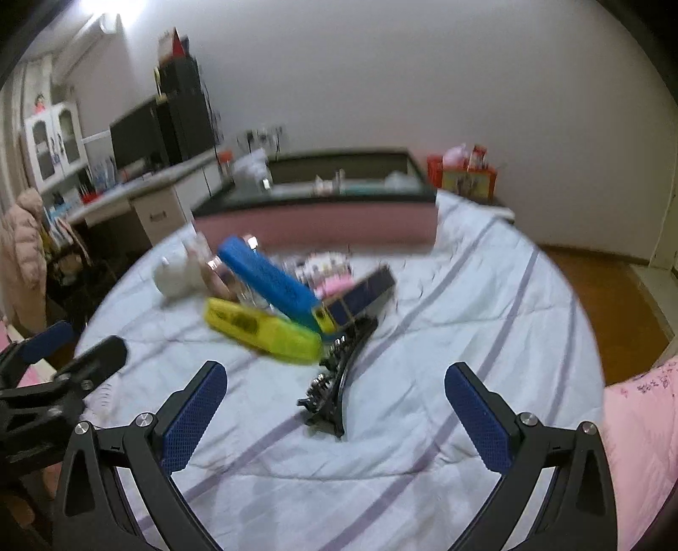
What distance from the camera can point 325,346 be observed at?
0.174 m

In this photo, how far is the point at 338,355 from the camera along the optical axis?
15.8 centimetres

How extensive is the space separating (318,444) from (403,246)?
0.665ft

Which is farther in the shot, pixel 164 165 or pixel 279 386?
pixel 164 165

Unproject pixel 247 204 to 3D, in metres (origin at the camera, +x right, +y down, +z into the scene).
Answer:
(-0.091, -0.091, 0.256)

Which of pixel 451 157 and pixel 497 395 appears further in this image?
pixel 451 157

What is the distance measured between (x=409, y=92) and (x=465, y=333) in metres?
1.304

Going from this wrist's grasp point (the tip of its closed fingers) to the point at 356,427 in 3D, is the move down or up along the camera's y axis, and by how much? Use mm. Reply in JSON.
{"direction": "down", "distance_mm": 38}

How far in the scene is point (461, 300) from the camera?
19.2cm

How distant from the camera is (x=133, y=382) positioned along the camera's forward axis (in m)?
0.155

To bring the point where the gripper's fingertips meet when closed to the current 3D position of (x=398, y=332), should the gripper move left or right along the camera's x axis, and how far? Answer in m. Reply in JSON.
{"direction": "right", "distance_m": 0.044}

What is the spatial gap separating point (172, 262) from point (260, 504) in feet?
0.712

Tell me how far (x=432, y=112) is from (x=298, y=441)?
55.52 inches

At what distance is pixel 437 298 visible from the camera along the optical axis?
0.198 metres

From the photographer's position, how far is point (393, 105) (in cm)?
102.5

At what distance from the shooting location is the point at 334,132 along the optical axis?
3.792ft

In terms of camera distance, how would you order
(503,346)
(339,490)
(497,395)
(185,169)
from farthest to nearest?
1. (185,169)
2. (503,346)
3. (339,490)
4. (497,395)

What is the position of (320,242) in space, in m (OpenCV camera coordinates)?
(-0.015, -0.051, 0.275)

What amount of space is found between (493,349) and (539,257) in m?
0.160

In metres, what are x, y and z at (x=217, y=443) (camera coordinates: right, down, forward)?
(-0.068, 0.090, 0.123)

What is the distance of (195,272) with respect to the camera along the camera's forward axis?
224mm

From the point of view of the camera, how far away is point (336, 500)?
9.7 centimetres

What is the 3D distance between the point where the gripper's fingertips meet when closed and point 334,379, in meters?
0.023

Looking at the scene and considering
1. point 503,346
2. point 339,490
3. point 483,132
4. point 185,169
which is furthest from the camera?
point 483,132

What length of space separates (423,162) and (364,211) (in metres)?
1.208

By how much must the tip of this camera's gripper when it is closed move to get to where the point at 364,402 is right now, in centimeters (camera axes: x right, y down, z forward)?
(1.6, 2.8, 1.2)

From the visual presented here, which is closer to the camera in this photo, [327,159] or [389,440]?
[389,440]
